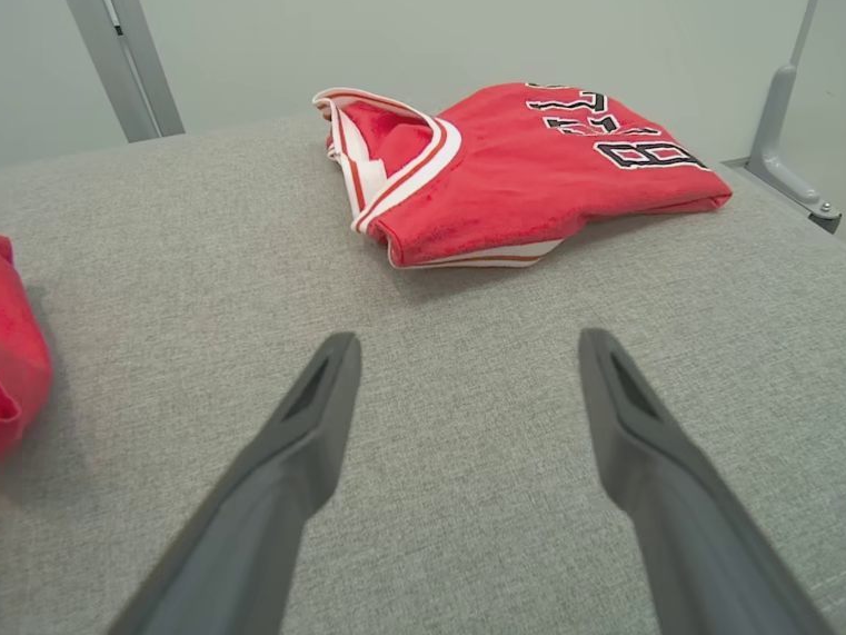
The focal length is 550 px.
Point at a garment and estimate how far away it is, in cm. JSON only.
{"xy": [480, 181], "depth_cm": 27.6}
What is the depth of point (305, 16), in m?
0.65
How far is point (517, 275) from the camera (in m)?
0.28
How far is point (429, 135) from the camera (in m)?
0.33
